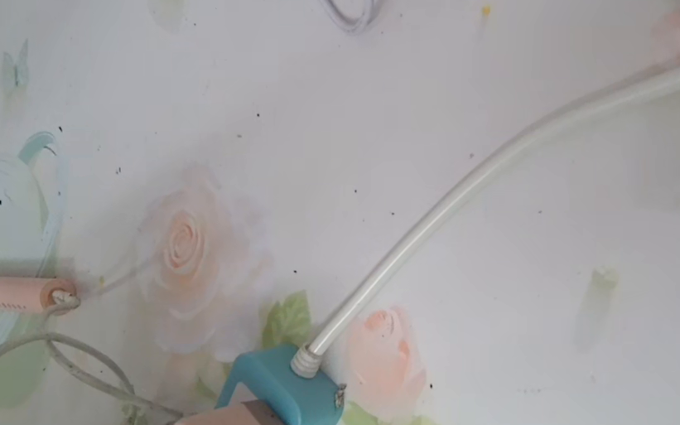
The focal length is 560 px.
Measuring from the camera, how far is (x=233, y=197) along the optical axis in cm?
32.2

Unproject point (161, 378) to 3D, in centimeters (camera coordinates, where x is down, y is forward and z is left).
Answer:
(9.8, 35.3, 11.0)

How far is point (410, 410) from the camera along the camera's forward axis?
0.802 feet

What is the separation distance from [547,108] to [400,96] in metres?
0.069

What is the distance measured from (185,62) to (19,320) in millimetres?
256

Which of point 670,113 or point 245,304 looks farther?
point 245,304

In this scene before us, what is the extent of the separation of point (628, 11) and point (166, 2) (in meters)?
0.270

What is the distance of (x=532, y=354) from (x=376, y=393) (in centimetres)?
7.9

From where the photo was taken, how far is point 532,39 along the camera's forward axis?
222 millimetres

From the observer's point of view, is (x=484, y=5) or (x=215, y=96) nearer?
(x=484, y=5)

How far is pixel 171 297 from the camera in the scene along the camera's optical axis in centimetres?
35.1

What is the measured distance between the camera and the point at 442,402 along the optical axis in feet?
0.770

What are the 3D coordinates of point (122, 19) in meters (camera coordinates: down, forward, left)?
(-0.113, 0.393, 0.138)

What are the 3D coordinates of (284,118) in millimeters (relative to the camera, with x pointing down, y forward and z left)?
(-44, 302, 27)

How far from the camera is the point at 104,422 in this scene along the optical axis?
0.388 meters

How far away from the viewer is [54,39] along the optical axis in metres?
0.444

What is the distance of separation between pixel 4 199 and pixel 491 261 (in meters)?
0.420

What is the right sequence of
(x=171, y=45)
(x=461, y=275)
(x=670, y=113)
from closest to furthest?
(x=670, y=113) < (x=461, y=275) < (x=171, y=45)

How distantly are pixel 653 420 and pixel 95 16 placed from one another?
404 mm

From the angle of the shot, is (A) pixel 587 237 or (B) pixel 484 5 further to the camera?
(B) pixel 484 5

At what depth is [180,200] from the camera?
0.349m

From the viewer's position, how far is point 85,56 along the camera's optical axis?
419 mm

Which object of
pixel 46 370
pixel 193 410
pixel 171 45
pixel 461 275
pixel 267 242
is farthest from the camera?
pixel 46 370
